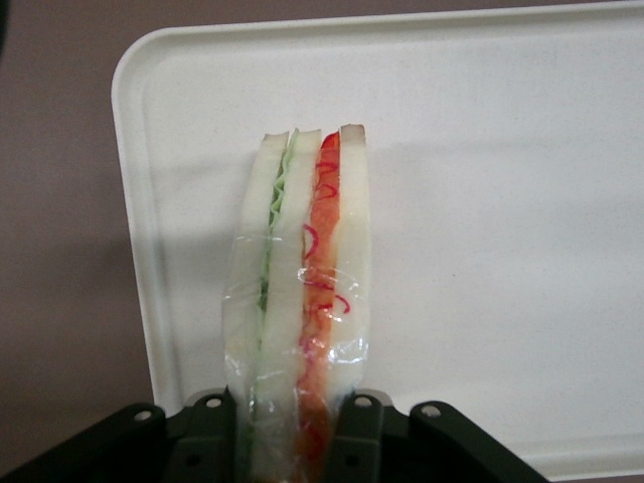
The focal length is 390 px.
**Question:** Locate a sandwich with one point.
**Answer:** 302,292

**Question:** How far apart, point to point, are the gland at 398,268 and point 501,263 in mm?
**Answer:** I don't see any gland in this image.

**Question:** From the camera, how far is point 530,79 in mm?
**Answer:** Around 212 millimetres.

